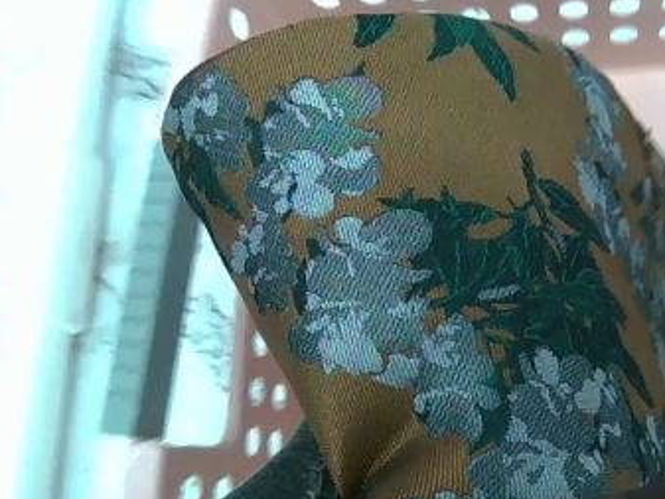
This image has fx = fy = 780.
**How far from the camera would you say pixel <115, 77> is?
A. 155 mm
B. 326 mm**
B.

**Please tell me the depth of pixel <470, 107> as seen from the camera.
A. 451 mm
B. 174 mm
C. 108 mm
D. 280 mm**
C.

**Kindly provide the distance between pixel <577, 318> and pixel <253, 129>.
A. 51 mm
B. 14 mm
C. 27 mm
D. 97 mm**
A.

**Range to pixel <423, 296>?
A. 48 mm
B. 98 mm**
B.

